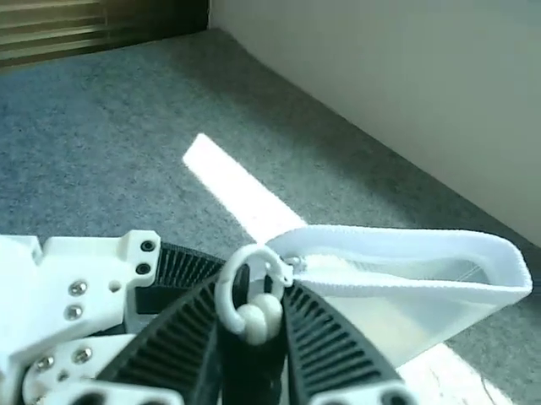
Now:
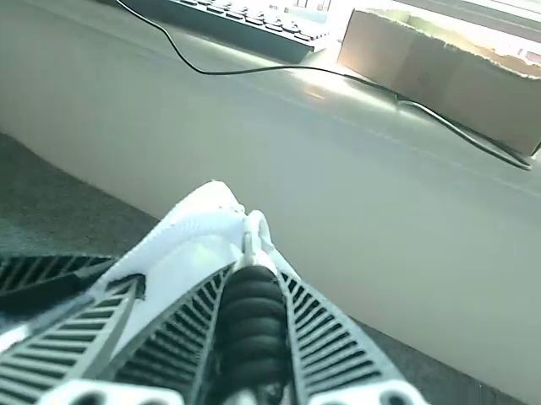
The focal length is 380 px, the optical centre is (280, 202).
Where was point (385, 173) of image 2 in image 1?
out of view
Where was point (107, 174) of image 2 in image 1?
[310, 63]
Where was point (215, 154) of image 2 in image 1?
[423, 44]
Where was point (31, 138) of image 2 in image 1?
[250, 27]
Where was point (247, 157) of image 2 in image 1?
[456, 47]
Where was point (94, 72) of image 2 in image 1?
out of view
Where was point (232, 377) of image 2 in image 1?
on the gripper
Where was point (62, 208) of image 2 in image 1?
[270, 89]
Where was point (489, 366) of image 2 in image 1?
out of view
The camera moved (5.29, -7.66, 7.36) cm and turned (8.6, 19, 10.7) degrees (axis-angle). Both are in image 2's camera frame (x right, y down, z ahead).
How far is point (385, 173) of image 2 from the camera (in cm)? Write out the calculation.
Match in image 1: out of view, so can't triangulate
Depth ~ 36.8 cm
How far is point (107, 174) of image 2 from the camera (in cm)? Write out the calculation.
Match in image 1: (310, 63)
Lens distortion: small
With the camera's turn undone = (310, 63) rotated by (-8.6, -19, -10.7) degrees = (162, 130)
Parallax in x = 162 - 107 = 55 px
Pixels from centre = 162 - 280 = -118 px
Depth = (focal length * move right - pixels from centre * move ahead) / parallax = (380 * 5.29 - (-118) * 7.36) / 55 = (2010.2 - (-868.48)) / 55 = 2878.68 / 55 = 52.3 cm
